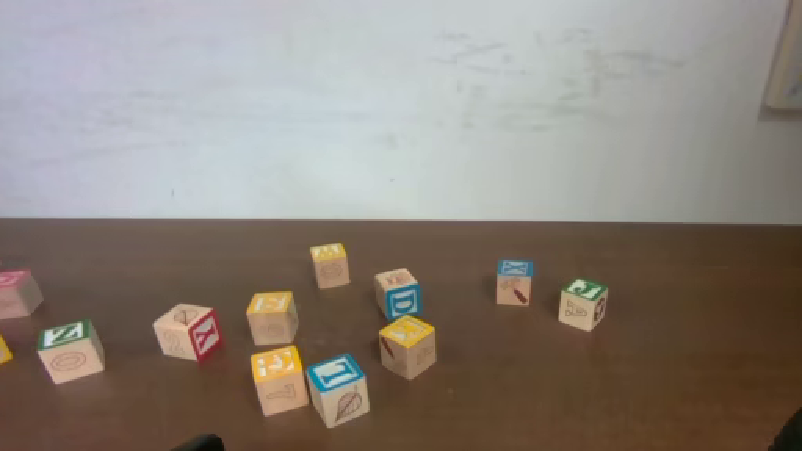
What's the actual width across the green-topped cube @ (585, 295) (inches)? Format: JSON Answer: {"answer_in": 1.5}
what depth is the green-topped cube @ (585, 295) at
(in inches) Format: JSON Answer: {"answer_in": 16.6}
